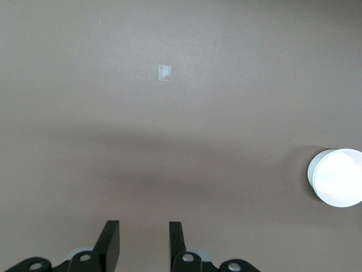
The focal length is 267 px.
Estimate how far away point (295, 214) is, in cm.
58.2
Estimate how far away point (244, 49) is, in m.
0.53
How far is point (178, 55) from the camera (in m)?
0.54
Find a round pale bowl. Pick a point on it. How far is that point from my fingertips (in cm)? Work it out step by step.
Where the fingertips would meet: pixel (143, 236), depth ~ 16.4 cm
Round pale bowl: pixel (341, 177), depth ~ 55.4 cm
Forward = object depth - fingertip depth = 55.4 - 16.4 = 39.0 cm
Right of the fingertips ~ 39.2 cm
Down from the fingertips ~ 2.6 cm
Straight-line distance = sqrt(forward**2 + right**2 + down**2) = sqrt(39.0**2 + 39.2**2 + 2.6**2) = 55.4 cm
